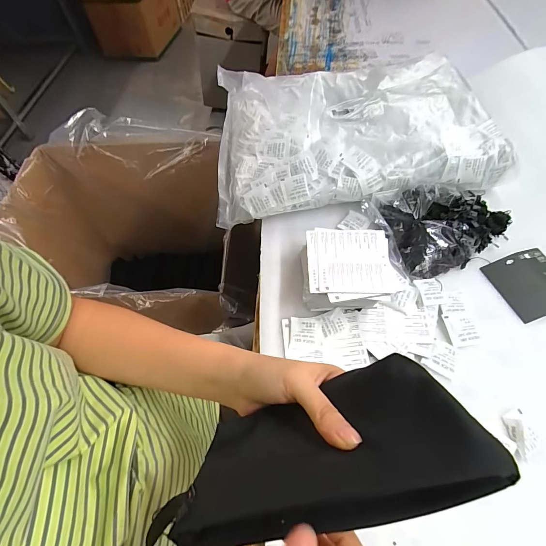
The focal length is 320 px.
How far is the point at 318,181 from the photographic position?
0.49m

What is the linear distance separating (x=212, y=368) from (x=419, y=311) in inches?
11.16

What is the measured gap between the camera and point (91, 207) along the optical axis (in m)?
1.12

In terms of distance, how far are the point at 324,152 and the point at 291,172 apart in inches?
2.37

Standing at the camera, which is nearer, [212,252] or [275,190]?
[275,190]

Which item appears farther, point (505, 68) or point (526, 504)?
point (505, 68)

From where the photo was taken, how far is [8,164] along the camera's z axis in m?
1.22

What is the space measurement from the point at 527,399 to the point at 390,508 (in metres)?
0.30

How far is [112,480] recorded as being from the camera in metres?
0.25

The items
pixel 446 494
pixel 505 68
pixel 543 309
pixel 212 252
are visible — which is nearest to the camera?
pixel 446 494

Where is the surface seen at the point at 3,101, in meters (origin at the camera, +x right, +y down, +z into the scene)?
(-1.639, -1.039, 1.938)

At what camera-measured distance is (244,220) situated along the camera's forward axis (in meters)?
0.52

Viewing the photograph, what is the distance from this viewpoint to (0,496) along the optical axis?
0.576ft

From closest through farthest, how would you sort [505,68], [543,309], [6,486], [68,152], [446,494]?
[446,494] < [6,486] < [543,309] < [505,68] < [68,152]

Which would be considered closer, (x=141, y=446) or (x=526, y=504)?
(x=141, y=446)

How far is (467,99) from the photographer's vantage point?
0.54 m

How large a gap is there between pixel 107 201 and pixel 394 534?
1173mm

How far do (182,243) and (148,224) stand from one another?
0.14 m

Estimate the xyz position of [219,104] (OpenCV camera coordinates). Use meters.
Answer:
(-0.382, -1.213, 2.300)

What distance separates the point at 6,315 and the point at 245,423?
19.4cm

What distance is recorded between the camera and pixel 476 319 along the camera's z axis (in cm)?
41.5

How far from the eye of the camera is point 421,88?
57.8cm

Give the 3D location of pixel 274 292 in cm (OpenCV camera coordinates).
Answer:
(0.2, 2.7, 45.2)
